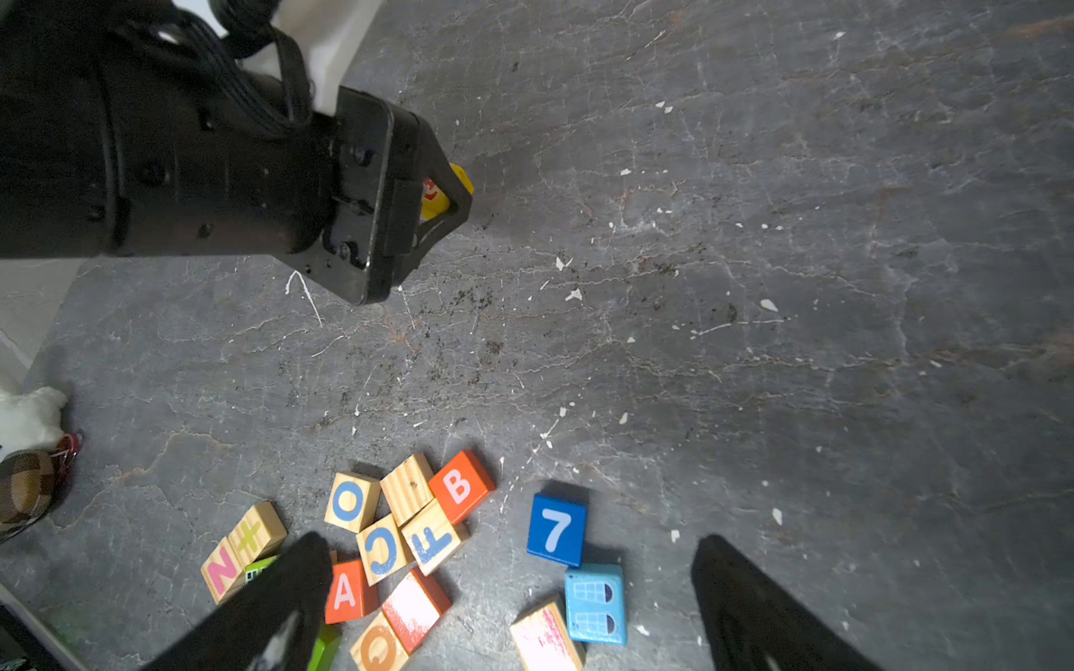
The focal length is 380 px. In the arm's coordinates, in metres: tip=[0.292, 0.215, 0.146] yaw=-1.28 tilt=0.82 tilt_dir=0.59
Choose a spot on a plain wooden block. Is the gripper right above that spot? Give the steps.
Plain wooden block: pixel (404, 485)
Going straight down, the gripper lands at: (585, 505)
Gap right in the image ≈ -0.115 m
Gap up in the image ≈ 0.007 m
Image right, in the arm's axes = (cos(yaw), sin(yaw)) = (cos(-1.28), sin(-1.28)) = (0.287, -0.958)
Image up, in the arm's axes = (-sin(yaw), cos(yaw)) = (0.958, 0.287)
Move = gap right × image right + gap up × image up = -0.115 × (0.287, -0.958) + 0.007 × (0.958, 0.287) = (-0.026, 0.112) m
Target = tip + move = (0.292, 0.215) + (-0.026, 0.112) = (0.266, 0.327) m
Length of the move = √((-0.026)² + 0.112²) = 0.115 m
Lined up (within 0.02 m)? 0.115 ≥ 0.02, so no
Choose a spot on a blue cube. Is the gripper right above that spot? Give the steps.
Blue cube: pixel (594, 583)
Going straight down, the gripper lands at: (585, 505)
Gap right in the image ≈ 0.004 m
Gap up in the image ≈ -0.033 m
Image right, in the arm's axes = (cos(yaw), sin(yaw)) = (cos(-1.28), sin(-1.28)) = (0.287, -0.958)
Image up, in the arm's axes = (-sin(yaw), cos(yaw)) = (0.958, 0.287)
Move = gap right × image right + gap up × image up = 0.004 × (0.287, -0.958) + (-0.033) × (0.958, 0.287) = (-0.030, -0.013) m
Target = tip + move = (0.292, 0.215) + (-0.030, -0.013) = (0.262, 0.202) m
Length of the move = √((-0.030)² + (-0.013)²) = 0.033 m
Lined up (within 0.02 m)? 0.033 ≥ 0.02, so no
